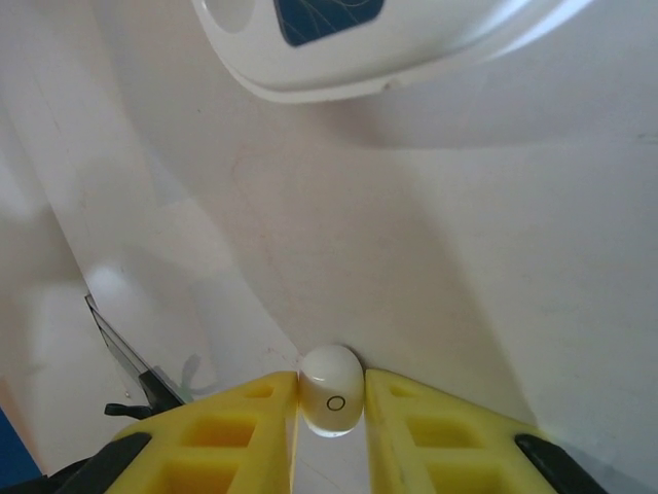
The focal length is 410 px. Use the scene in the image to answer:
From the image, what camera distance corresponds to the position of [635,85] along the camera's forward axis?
0.039 m

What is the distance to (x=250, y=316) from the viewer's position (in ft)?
0.436

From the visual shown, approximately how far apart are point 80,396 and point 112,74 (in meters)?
0.503

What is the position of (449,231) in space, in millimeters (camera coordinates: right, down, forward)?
(19, -2, 62)

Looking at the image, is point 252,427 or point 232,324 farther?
point 232,324

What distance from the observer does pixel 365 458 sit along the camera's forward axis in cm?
11.1

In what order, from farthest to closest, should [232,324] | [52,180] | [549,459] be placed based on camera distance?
[52,180] → [232,324] → [549,459]

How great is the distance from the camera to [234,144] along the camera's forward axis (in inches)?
3.88

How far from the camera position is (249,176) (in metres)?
0.099

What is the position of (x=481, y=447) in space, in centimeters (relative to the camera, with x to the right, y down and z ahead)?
(2.4, 3.1, 6.2)

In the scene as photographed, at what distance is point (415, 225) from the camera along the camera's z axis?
2.60 inches

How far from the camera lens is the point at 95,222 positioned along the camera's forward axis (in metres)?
0.272

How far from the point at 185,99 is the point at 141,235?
0.107 meters

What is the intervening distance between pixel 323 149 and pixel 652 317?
5.5cm

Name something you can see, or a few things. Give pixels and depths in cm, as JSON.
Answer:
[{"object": "open white case", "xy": [410, 46], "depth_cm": 3.5}, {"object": "white earbud", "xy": [331, 403], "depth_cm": 8.8}]

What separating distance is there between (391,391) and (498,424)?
2.1 cm

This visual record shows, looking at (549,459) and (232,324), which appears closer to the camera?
(549,459)

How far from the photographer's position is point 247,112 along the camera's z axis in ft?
0.294
